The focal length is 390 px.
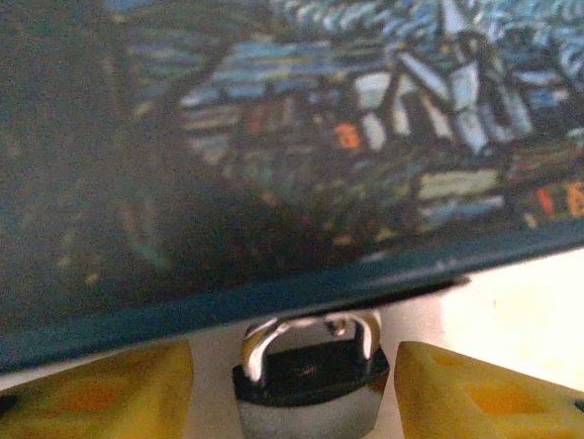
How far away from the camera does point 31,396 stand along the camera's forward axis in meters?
0.07

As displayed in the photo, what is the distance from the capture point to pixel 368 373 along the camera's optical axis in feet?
0.27

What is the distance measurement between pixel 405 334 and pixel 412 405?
0.03 meters

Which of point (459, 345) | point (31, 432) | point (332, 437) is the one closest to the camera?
point (31, 432)

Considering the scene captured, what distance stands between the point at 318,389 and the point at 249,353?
16 millimetres

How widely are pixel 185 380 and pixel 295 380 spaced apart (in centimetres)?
2.7

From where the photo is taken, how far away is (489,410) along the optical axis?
0.07 metres

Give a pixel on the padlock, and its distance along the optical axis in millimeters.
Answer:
(312, 378), 79 millimeters

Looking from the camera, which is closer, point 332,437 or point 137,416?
point 137,416

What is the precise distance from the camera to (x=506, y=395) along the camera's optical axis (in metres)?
0.07

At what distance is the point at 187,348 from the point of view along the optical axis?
8.9cm

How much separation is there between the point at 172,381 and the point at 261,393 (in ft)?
0.06

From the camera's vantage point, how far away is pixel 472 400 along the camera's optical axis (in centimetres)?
6.5

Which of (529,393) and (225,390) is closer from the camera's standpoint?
(529,393)

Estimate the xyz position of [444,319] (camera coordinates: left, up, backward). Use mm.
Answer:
(-43, -28, -110)

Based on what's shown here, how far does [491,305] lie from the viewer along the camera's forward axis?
11.3cm

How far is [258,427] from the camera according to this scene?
0.08m

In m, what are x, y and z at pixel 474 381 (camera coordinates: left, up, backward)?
(-0.034, -0.030, -0.072)
